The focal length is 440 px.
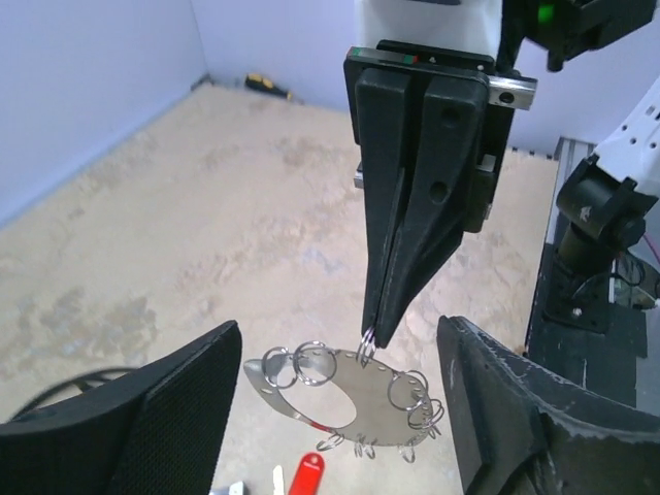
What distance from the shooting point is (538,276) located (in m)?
0.534

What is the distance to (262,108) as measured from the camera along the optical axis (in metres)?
0.858

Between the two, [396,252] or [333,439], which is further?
[333,439]

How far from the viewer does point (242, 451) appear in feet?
1.369

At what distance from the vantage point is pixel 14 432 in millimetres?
53

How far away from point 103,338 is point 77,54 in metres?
0.471

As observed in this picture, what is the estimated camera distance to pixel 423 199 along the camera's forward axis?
18.9cm

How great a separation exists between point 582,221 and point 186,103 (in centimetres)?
74.0

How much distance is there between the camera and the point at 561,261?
51.5cm

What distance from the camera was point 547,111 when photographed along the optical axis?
709mm

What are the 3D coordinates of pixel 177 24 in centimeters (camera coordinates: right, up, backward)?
(-29.1, 43.0, -88.0)

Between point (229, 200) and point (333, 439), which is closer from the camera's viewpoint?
point (333, 439)

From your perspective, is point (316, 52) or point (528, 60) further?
point (316, 52)

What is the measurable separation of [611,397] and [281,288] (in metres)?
0.378

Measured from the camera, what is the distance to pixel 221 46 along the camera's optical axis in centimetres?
93.2

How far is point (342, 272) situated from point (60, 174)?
504mm

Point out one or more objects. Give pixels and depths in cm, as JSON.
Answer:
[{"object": "red tag", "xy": [306, 475], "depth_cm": 39.4}]

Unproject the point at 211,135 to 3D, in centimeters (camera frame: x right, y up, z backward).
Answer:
(-20.5, 19.6, -79.8)
